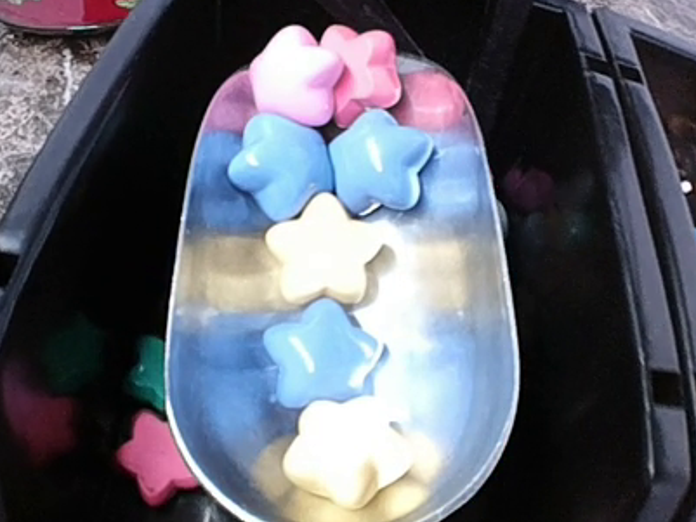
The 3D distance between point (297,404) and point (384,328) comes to 2cm.
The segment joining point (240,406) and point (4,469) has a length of 4cm.
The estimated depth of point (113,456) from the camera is 14cm.
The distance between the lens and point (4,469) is 8cm.
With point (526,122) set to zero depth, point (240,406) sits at -7cm.
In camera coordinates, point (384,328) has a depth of 11cm.
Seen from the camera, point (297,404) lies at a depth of 10cm.
